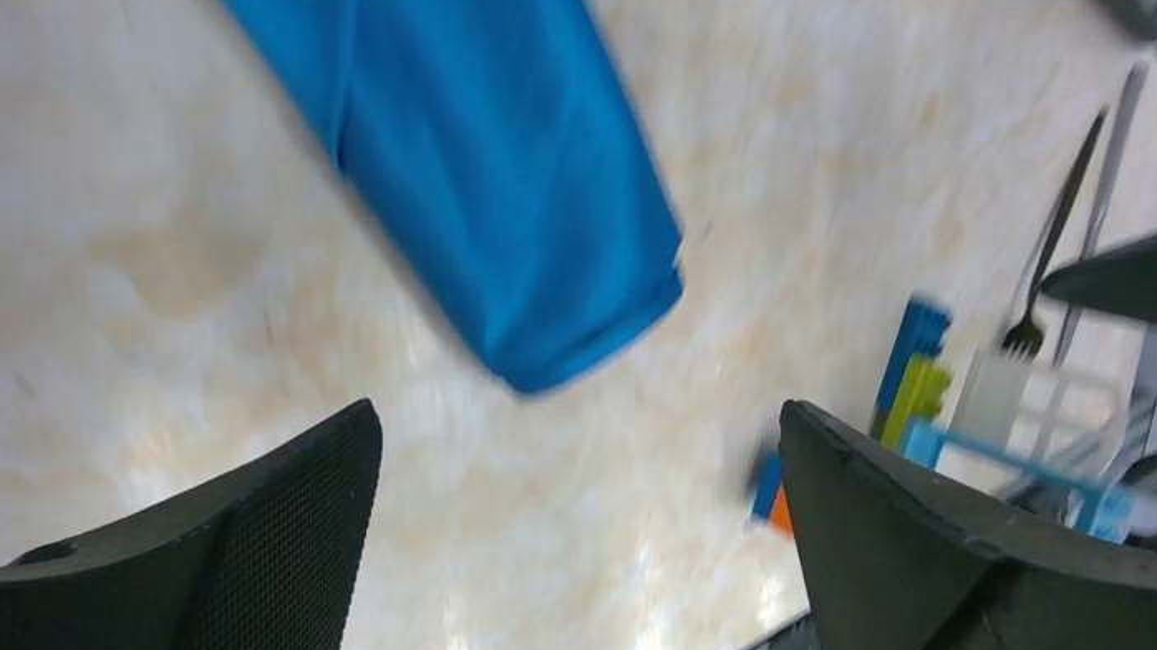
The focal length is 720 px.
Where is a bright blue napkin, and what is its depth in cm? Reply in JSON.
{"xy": [420, 27], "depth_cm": 18.3}
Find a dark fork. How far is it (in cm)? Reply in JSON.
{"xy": [1025, 335], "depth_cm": 47.4}
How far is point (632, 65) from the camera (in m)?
0.252
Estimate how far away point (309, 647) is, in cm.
10.9
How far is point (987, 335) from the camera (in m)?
0.468
